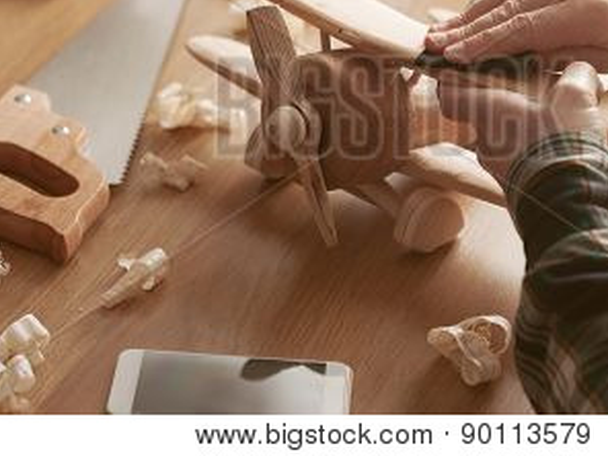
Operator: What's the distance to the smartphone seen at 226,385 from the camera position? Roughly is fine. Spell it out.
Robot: forty inches
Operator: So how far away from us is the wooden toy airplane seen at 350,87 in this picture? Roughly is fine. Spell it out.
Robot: forty-three inches
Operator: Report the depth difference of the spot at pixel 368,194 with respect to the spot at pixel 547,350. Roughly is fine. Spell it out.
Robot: six inches
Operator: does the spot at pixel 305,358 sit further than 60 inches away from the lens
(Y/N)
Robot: N
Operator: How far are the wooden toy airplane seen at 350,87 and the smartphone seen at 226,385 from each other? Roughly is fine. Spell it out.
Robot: eight inches
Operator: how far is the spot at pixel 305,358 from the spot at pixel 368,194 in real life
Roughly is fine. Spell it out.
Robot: five inches
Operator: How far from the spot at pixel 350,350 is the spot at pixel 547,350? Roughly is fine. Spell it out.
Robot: five inches
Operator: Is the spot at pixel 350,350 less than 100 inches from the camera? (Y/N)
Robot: Y
